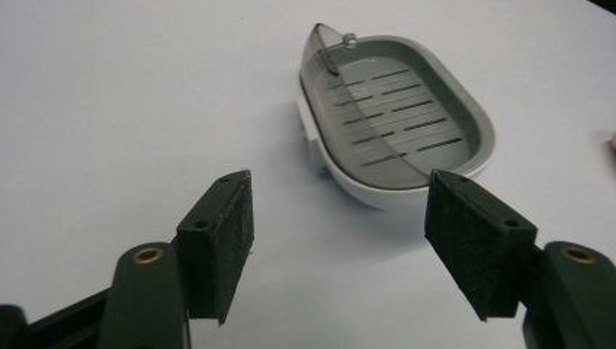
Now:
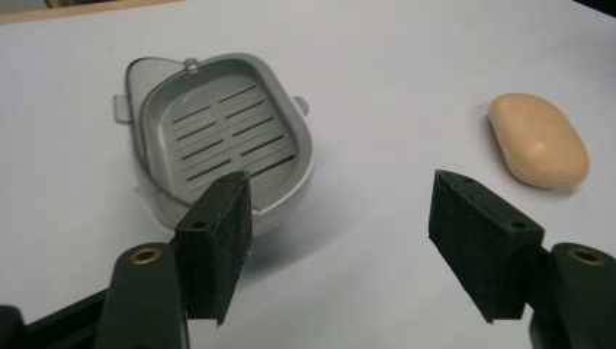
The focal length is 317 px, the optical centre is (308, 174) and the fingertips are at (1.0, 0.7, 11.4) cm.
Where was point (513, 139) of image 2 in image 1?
out of view
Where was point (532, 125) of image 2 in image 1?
out of view
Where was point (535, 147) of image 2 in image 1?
out of view
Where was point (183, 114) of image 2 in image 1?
[336, 83]
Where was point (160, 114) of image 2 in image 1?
[314, 79]
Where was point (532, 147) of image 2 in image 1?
out of view
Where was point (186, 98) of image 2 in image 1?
[340, 70]
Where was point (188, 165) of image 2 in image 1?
[350, 130]
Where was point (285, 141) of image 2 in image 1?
[449, 124]
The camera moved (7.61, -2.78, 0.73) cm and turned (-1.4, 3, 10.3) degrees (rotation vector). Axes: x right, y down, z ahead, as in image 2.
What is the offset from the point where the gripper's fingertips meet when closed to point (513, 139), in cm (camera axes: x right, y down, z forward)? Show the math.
In image 1: out of view, so can't triangulate
Depth by eye ≈ 22.2 cm
Right of the camera ≈ 14.5 cm
Down from the camera ≈ -2.5 cm
From the fingertips = (right, down, depth) - fingertips = (14.5, -2.5, 22.2) - (1.0, 0.7, 11.4) = (13.5, -3.2, 10.8) cm
Would closing now pinch that exact spot? no
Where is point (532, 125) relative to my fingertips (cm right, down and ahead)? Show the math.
In image 1: out of view, so can't triangulate
Depth by eye ≈ 22.6 cm
Right of the camera ≈ 16.2 cm
Down from the camera ≈ -3.5 cm
From the fingertips = (right, down, depth) - fingertips = (16.2, -3.5, 22.6) - (1.0, 0.7, 11.4) = (15.2, -4.2, 11.2) cm
Would closing now pinch that exact spot? no
